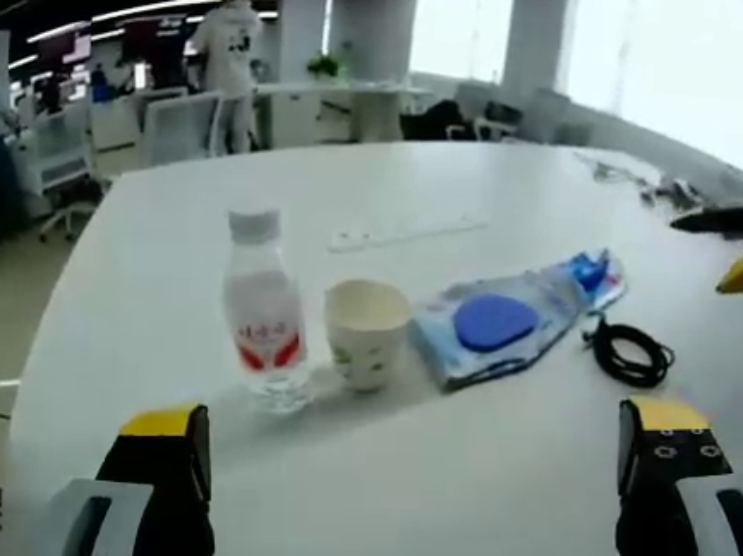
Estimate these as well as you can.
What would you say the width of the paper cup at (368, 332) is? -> Just about 6.1 centimeters.
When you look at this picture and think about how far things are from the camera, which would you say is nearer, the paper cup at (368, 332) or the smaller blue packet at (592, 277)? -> Pretty sure it's the paper cup.
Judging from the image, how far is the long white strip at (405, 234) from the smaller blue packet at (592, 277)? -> approx 29.8 centimeters
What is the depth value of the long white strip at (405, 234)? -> I'd estimate 58.6 centimeters.
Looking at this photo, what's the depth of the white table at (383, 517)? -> I'd estimate 20.6 centimeters.
